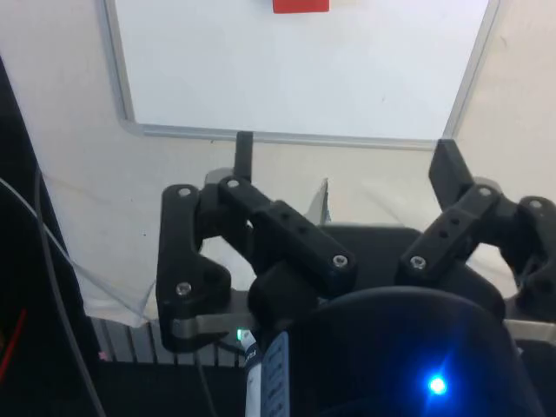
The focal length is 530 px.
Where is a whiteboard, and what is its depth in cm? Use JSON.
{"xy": [367, 71], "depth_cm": 56.7}
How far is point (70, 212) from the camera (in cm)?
74.2
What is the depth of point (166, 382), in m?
1.03
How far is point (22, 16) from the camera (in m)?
0.53
